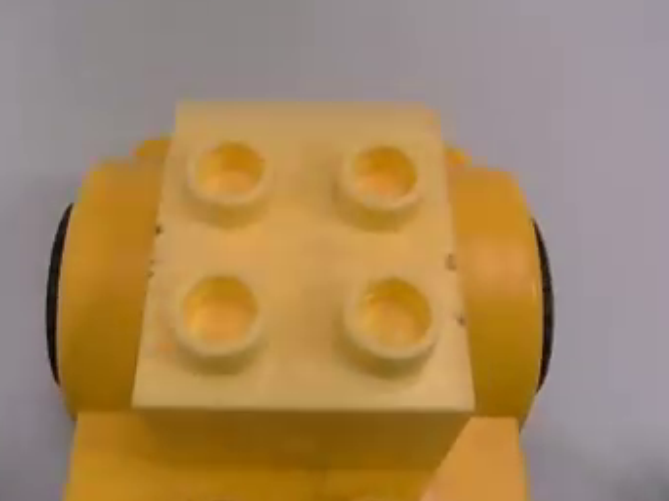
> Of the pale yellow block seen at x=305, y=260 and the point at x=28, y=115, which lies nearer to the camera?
pale yellow block seen at x=305, y=260
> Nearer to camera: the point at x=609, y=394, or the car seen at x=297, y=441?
car seen at x=297, y=441
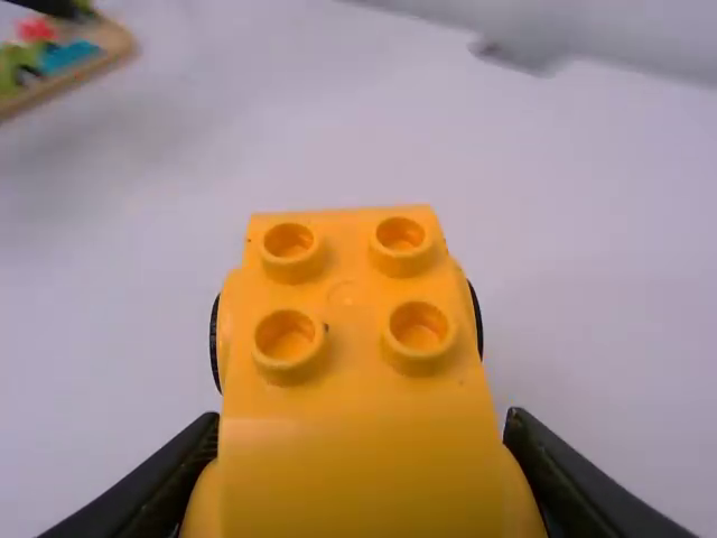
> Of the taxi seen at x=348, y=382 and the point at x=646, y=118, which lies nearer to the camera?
taxi seen at x=348, y=382
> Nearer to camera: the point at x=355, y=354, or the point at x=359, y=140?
point at x=355, y=354
